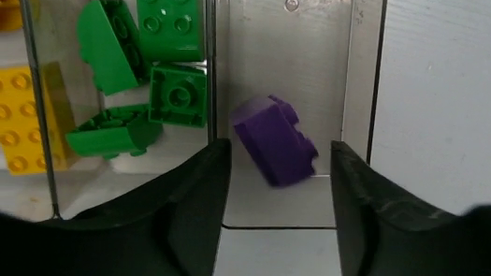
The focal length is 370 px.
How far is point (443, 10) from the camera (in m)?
0.227
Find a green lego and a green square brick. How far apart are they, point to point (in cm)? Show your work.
Green lego: at (169, 3), depth ≈ 19.5 cm
Green square brick: at (178, 94), depth ≈ 21.1 cm
Offset in the image plane ≈ 4.8 cm
Depth offset = 21.1 - 19.5 = 1.6 cm
Total distance = √(offset in the image plane² + depth offset²) = √(4.8² + 1.6²) = 5.1 cm
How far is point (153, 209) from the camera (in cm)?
7.8
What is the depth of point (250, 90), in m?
0.234
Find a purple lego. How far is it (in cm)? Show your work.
Position in the image: (283, 154)
Edge pixels: (251, 155), (295, 128)
Size in pixels = √((295 - 251)² + (155 - 128)²) = 52 px
Actual size ≈ 2.5 cm
Distance from the camera = focal length · actual size / size in pixels = 370 · 2.5 / 52 = 17.8 cm
